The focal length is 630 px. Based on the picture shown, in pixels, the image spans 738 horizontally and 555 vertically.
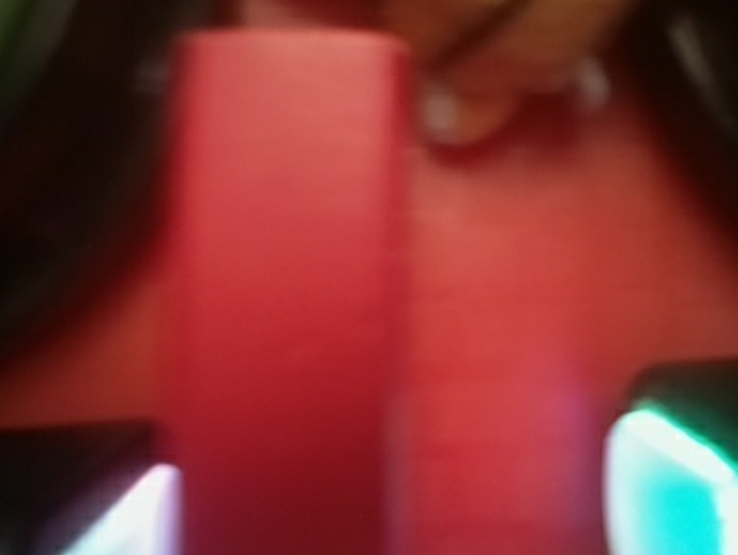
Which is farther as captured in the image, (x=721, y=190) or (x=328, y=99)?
(x=721, y=190)

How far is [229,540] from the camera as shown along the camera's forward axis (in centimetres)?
4.0

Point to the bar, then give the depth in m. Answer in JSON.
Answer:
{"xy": [288, 341], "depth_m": 0.039}

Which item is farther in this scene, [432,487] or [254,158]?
[432,487]

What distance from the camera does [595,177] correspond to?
65mm

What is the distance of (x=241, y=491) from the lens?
0.130 ft

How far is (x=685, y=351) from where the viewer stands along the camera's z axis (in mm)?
64

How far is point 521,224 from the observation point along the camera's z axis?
6.5 centimetres

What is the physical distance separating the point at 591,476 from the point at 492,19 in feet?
0.151

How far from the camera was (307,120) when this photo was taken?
3.8 cm

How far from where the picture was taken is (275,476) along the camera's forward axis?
0.039 m

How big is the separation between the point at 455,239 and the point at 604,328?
0.018m

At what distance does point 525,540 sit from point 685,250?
0.114 feet

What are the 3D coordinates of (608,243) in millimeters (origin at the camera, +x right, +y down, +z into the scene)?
(25, -3, 65)

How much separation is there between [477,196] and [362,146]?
2.9cm

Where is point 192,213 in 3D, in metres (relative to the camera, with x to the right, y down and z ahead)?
(-0.011, -0.004, 0.039)

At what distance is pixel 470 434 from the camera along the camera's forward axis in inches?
2.53
